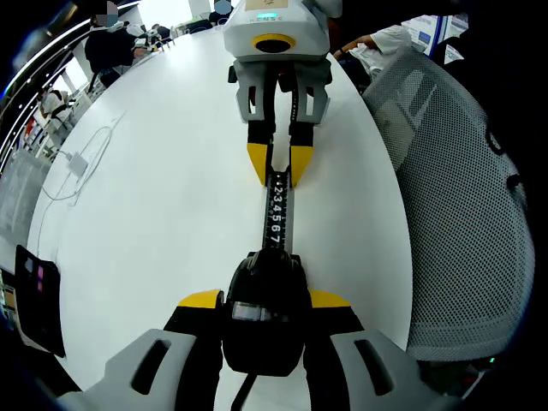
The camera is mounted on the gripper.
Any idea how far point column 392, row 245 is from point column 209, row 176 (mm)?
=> 233
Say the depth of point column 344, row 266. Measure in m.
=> 0.165
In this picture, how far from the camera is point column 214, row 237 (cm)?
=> 18.2
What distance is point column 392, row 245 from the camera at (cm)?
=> 16.8
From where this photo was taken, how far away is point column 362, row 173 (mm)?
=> 206
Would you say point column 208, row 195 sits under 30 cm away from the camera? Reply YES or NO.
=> YES
